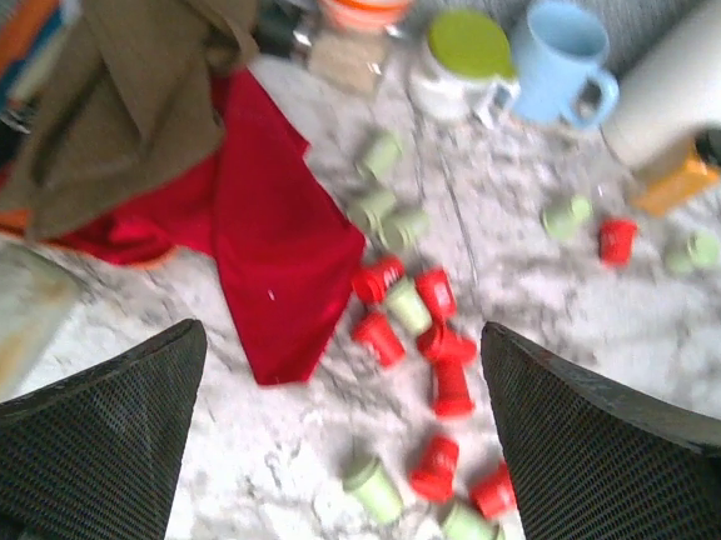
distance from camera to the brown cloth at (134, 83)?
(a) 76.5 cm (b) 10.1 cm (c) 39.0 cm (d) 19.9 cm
(c) 39.0 cm

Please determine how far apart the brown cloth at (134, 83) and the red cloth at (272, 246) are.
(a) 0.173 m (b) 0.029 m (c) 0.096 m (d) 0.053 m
(a) 0.173 m

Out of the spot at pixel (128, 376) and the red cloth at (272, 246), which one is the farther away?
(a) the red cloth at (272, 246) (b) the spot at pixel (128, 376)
(a) the red cloth at (272, 246)

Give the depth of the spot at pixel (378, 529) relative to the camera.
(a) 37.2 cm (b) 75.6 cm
(a) 37.2 cm

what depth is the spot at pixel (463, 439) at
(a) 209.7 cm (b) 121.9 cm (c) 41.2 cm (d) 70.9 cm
(c) 41.2 cm

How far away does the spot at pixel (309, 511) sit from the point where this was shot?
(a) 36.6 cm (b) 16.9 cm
(a) 36.6 cm

